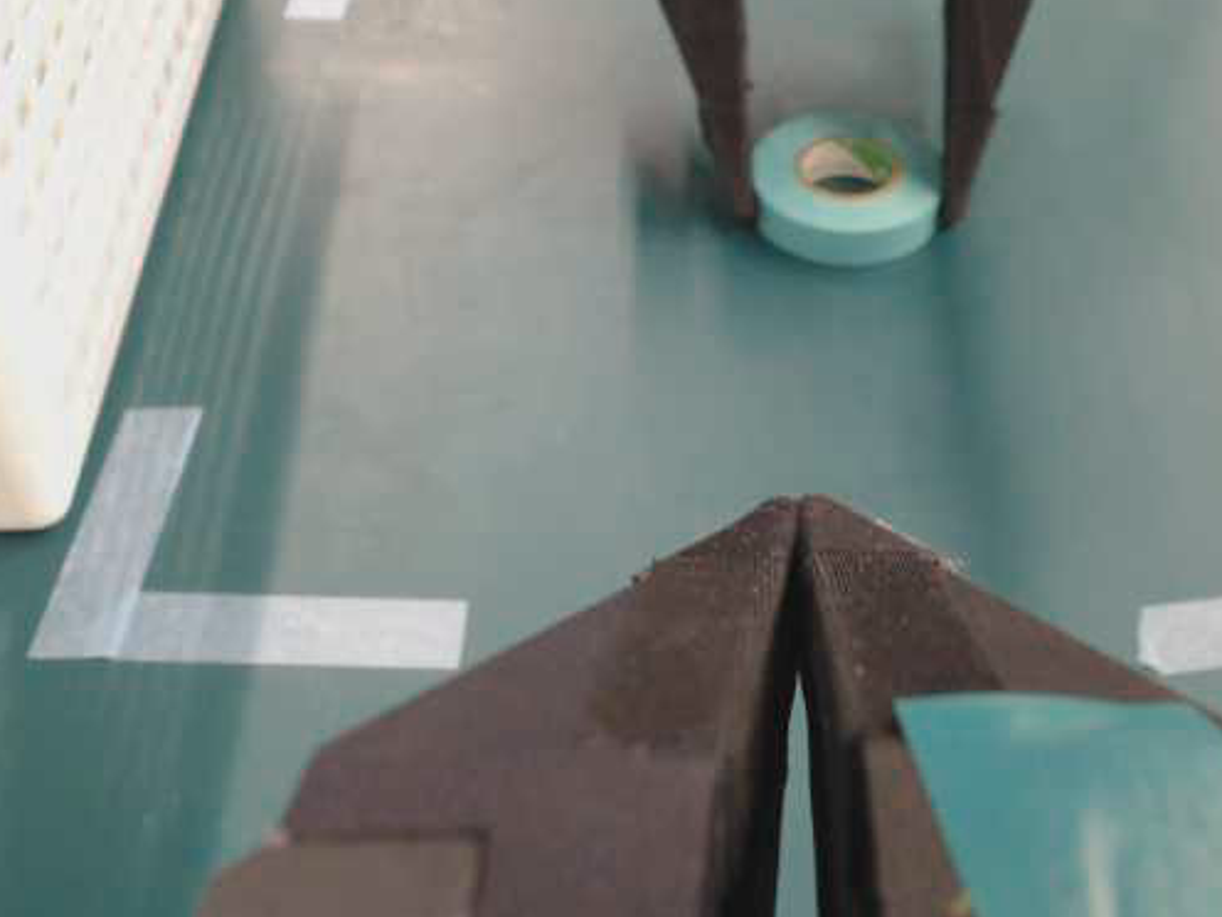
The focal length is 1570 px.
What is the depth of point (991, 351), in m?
0.386
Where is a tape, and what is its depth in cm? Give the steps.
Pixel: (848, 183)
Edges: (757, 189), (939, 189)
Apparent size = 939 − 757 = 182 px
Real size ≈ 4.8 cm
Distance from the camera = focal length × real size / apparent size = 1570 × 4.8 / 182 = 41.4 cm
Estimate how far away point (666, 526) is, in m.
0.344
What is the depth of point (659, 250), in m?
0.406
